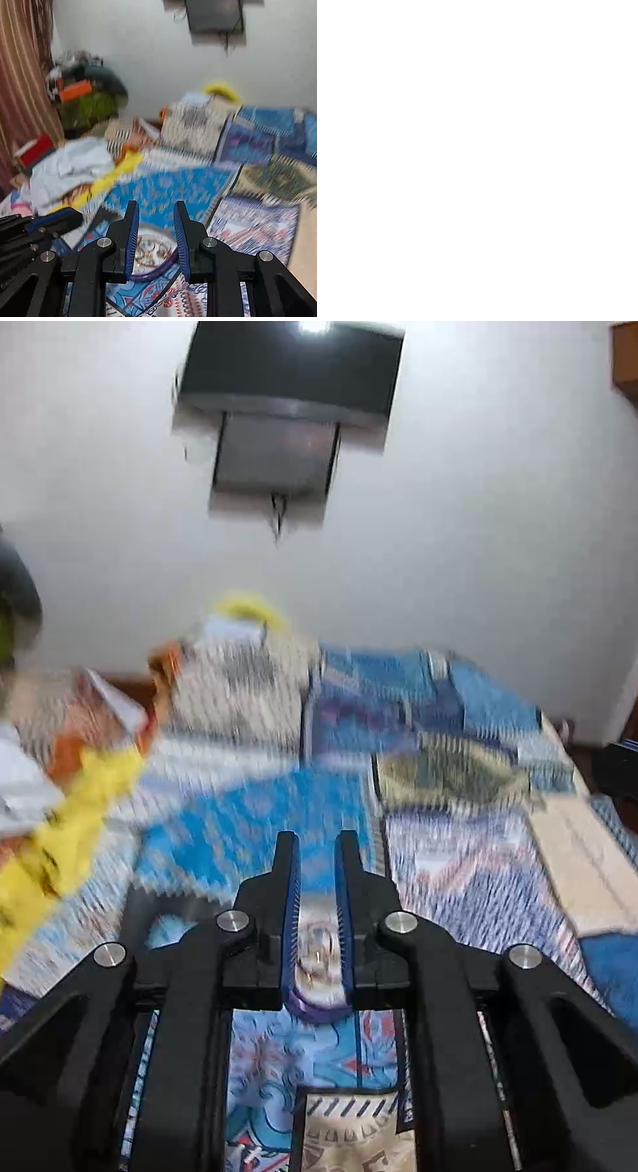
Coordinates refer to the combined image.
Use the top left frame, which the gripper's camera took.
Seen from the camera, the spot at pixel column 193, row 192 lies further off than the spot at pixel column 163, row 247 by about 0.12 m.
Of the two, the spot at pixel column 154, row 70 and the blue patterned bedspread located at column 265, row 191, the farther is the spot at pixel column 154, row 70.
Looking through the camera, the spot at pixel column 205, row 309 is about 0.17 m away.
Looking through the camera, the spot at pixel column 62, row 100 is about 1.35 m away.
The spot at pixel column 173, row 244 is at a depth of 0.28 m.
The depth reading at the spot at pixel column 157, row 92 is 1.60 m.
